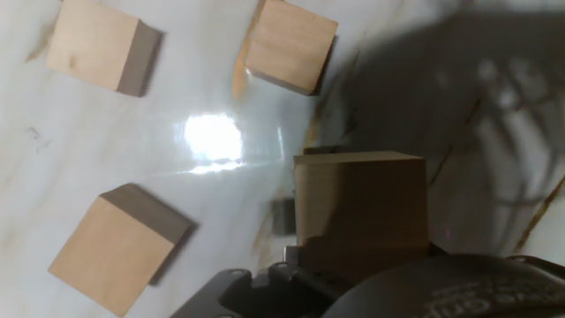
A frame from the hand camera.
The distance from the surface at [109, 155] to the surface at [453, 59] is 11.2 in.
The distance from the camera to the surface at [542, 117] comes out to 13.0 in.
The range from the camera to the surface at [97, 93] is 12.2 in.
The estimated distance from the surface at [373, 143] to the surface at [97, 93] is 8.7 in.
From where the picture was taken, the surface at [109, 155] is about 12.3 in away.
